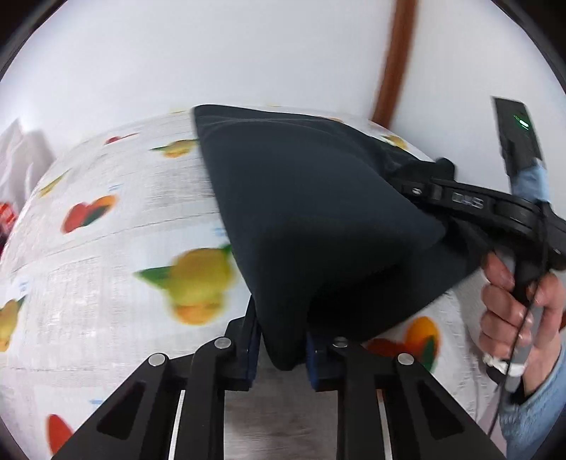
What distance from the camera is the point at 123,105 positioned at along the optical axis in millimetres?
309

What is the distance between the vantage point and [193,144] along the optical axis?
27.3 centimetres

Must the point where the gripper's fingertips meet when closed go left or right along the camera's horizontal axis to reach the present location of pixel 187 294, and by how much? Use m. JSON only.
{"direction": "left", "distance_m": 0.058}

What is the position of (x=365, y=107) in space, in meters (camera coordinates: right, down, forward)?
(0.262, -0.414, 0.521)

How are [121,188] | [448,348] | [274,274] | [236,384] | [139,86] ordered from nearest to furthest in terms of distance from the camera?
[236,384] → [274,274] → [448,348] → [121,188] → [139,86]

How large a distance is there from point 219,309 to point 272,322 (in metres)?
0.04

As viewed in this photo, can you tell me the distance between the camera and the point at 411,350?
0.12 meters

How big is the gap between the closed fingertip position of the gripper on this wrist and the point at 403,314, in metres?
0.09

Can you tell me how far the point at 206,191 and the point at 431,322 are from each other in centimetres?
23.4

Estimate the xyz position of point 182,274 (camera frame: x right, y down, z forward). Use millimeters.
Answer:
(-66, 20, 137)

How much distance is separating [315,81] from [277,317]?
56.5 centimetres

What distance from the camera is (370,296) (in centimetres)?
14.1

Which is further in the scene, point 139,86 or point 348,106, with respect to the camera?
point 348,106

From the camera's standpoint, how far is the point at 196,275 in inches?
5.46

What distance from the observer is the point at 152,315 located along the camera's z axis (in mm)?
114

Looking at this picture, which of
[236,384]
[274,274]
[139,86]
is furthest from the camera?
[139,86]

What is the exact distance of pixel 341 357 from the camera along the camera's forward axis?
0.07 metres

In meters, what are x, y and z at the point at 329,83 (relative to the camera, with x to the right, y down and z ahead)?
(0.134, -0.422, 0.445)

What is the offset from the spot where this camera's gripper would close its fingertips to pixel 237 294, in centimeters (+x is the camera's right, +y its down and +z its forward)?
(-2.6, -0.3, 0.3)

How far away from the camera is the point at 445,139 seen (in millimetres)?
410

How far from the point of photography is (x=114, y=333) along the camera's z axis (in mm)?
100

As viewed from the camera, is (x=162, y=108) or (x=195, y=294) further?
(x=162, y=108)

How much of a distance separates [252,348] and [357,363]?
41 millimetres

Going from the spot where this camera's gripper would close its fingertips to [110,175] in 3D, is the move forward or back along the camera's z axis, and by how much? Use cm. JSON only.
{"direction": "forward", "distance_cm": 7.9}

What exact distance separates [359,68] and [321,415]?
705mm

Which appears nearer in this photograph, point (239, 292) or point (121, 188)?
point (239, 292)
